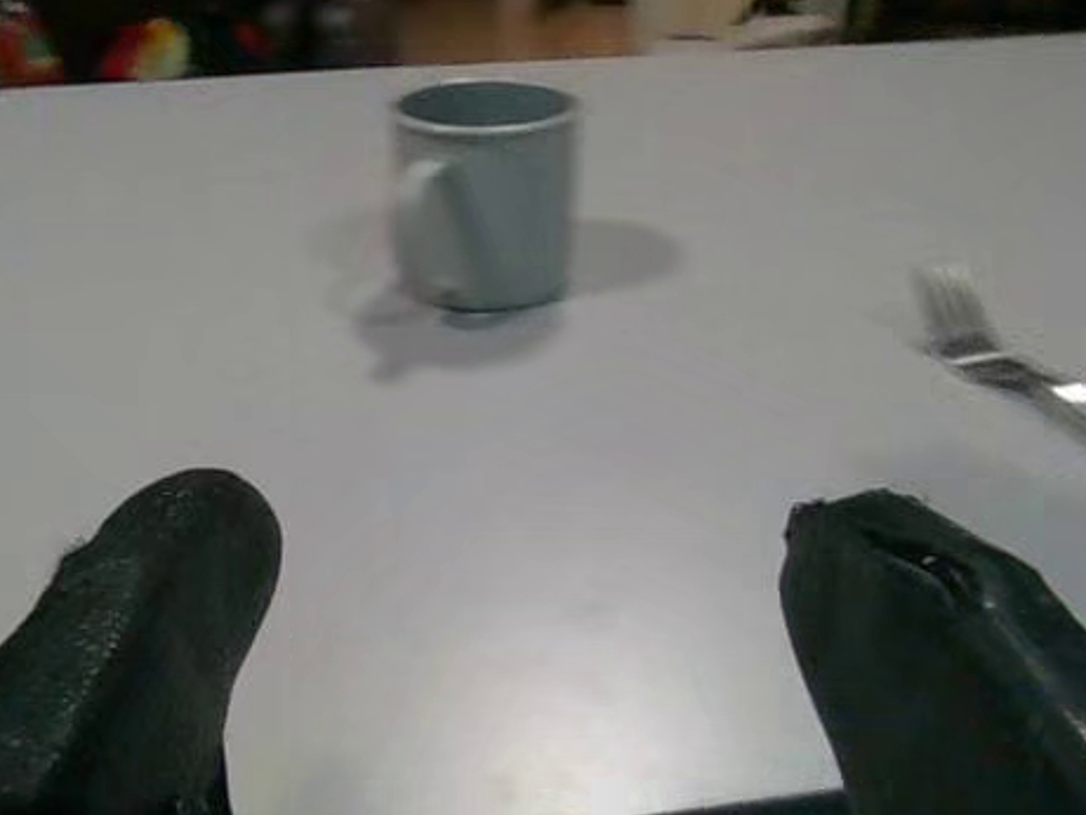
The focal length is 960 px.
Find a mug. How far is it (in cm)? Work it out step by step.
Location: (488, 194)
Edges: (394, 196), (573, 196)
Size in the image = 573 - 394 = 179 px
True size ≈ 7.5 cm
Distance from the camera = focal length * true size / size in the image = 960 * 7.5 / 179 = 40.2 cm
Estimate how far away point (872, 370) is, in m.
0.361
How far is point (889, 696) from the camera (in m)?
0.080
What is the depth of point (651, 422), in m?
0.339
